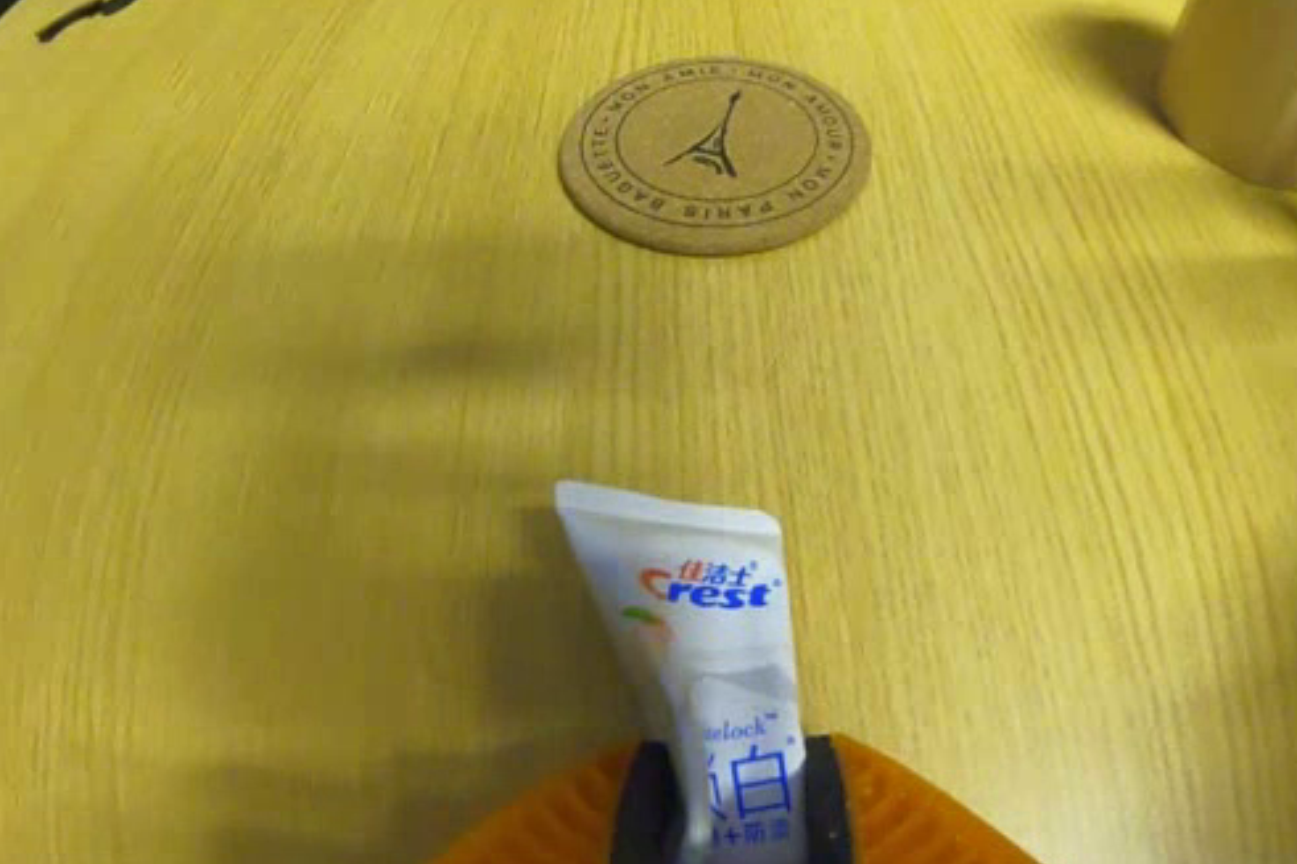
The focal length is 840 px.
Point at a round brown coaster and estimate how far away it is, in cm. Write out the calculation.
Pixel: (714, 151)
Endpoints: (561, 155), (867, 155)
Size in the image = 867 - 561 = 306 px
Real size ≈ 9.1 cm
Distance from the camera = focal length × real size / size in the image = 840 × 9.1 / 306 = 25.0 cm
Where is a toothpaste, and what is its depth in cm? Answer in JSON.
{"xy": [680, 561], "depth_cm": 13.2}
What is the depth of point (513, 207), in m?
0.228
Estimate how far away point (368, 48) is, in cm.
27.5
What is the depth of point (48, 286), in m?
0.210
